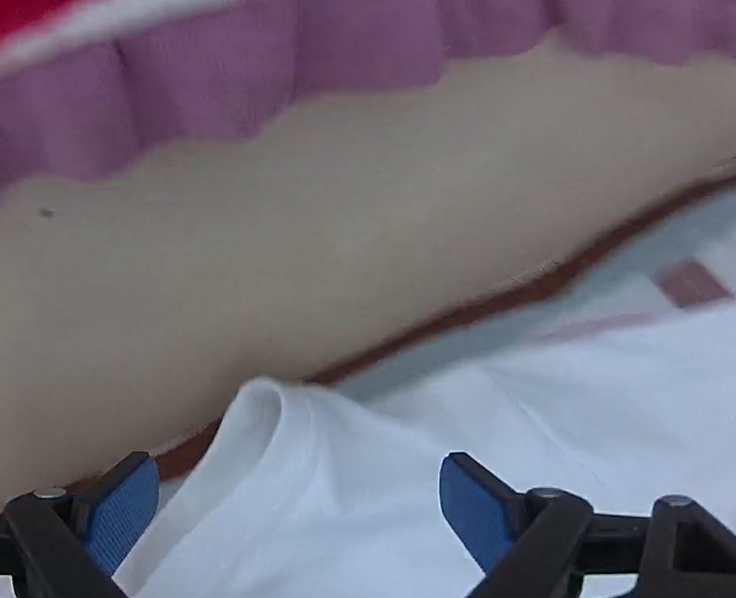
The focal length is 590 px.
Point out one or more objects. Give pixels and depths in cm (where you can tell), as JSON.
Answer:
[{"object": "plain beige strip", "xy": [125, 309]}, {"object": "white garment", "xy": [326, 510], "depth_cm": 28.8}]

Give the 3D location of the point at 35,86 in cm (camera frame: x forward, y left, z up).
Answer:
(11.6, 7.4, 5.1)

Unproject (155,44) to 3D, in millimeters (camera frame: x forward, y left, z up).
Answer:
(122, 47, 60)

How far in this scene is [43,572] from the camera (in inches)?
2.63

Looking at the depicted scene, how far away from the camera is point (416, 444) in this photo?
0.971 feet

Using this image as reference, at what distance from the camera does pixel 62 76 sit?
0.383ft

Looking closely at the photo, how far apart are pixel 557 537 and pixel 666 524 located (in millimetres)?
21

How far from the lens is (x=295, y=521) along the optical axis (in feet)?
0.931

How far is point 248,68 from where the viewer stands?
0.442ft

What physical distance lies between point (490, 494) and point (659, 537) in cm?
3.9

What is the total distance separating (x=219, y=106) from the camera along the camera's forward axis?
0.137m

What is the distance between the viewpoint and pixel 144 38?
0.395 feet

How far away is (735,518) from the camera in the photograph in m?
0.291

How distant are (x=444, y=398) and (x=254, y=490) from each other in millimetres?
104
